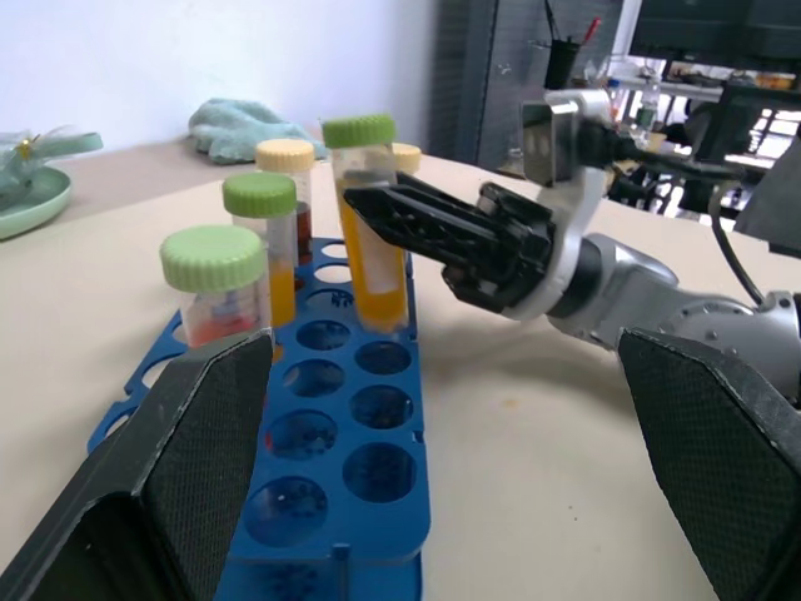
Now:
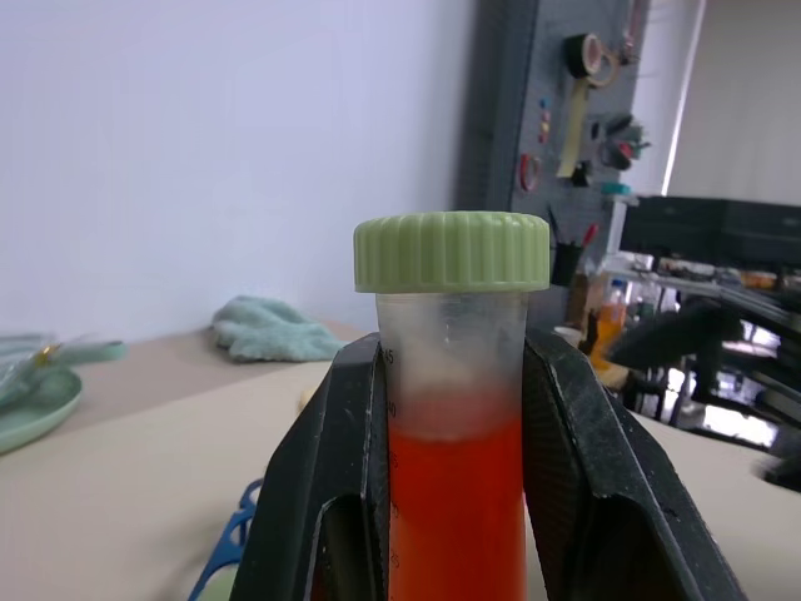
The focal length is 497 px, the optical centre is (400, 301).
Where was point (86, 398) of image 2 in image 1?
[78, 194]
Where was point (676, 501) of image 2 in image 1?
on the gripper
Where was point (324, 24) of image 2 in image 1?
out of view
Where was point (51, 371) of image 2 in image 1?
[38, 166]
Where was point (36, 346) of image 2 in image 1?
[16, 139]
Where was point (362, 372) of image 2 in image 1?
on the gripper
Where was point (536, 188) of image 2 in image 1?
out of view
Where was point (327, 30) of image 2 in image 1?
out of view
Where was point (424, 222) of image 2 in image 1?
moved
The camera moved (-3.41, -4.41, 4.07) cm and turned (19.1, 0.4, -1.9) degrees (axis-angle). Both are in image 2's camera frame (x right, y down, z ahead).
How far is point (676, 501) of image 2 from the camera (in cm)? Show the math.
Same point in image 1: it moves with the camera, so can't triangulate
Depth by eye ≈ 5.8 cm
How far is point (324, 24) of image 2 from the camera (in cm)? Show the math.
Same point in image 1: out of view, so can't triangulate
Depth by eye ≈ 80.2 cm
